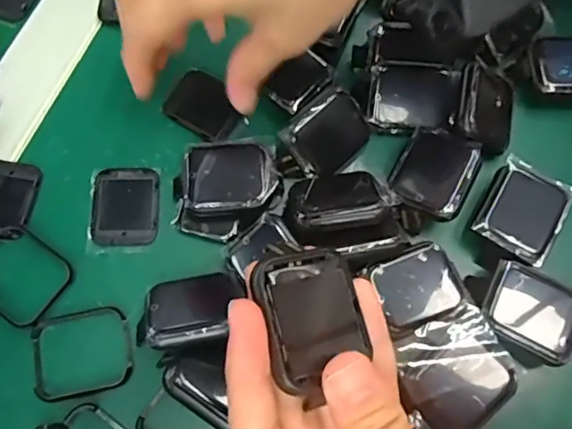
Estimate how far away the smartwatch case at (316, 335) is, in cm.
17.3
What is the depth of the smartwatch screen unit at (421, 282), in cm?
24.0
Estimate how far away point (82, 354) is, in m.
0.240
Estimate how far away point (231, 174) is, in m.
0.256
